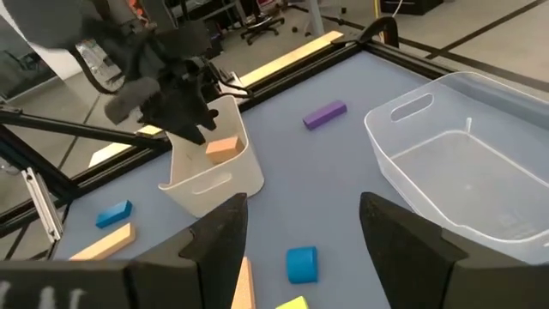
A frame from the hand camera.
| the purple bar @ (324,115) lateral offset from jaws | 7.1 centimetres to the right |
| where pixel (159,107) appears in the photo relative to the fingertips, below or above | above |
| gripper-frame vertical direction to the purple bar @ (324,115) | down |
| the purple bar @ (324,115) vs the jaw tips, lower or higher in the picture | higher |
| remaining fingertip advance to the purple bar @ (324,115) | 36.8 centimetres |
